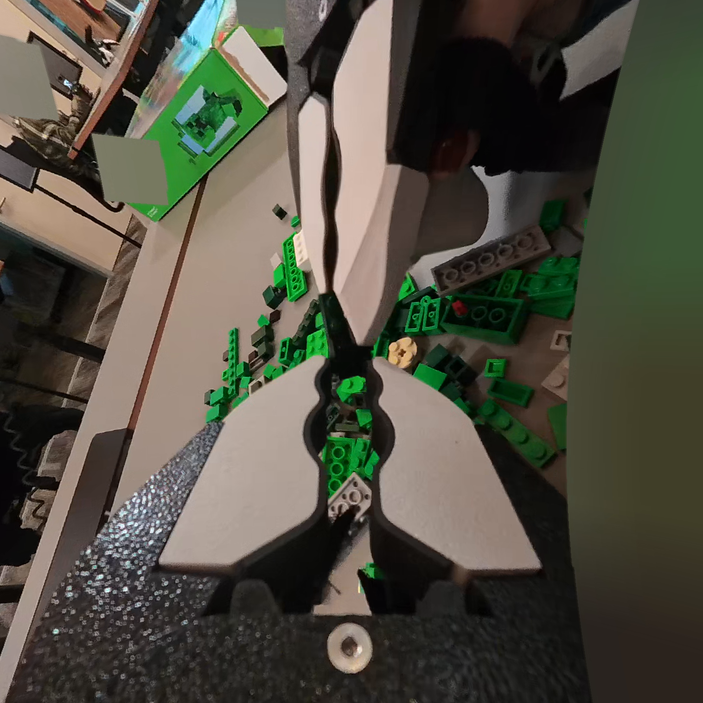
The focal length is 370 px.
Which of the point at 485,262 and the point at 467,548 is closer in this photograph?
the point at 467,548

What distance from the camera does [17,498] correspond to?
1239 mm

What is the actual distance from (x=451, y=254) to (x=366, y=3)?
107 mm

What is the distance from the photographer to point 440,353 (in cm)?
16.9

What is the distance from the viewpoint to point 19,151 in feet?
7.804

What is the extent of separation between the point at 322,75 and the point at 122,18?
381.4 centimetres

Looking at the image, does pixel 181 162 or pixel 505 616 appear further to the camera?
pixel 181 162

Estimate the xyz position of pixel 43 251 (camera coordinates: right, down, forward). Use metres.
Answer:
(-2.788, -0.874, 3.460)

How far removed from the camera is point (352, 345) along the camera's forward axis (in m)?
0.135

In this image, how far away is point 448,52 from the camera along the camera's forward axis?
11.1cm

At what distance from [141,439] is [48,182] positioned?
4305 mm

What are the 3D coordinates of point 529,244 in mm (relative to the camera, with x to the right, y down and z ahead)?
(76, -44, 165)

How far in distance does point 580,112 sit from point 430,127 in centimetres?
11.1

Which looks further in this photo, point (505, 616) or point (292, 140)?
point (292, 140)

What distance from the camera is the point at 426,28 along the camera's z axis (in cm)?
9.5

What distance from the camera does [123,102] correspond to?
7.178 feet

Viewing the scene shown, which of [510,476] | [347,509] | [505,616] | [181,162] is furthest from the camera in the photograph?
[181,162]

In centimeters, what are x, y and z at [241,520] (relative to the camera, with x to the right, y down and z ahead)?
(-2.1, 3.2, 6.7)

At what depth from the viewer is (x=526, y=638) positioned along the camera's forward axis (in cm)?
4.7

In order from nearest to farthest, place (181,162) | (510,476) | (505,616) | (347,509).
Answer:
(505,616) → (510,476) → (347,509) → (181,162)

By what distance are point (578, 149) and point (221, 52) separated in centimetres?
37.7

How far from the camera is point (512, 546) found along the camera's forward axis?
2.51 inches

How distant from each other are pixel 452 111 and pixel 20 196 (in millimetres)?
4530
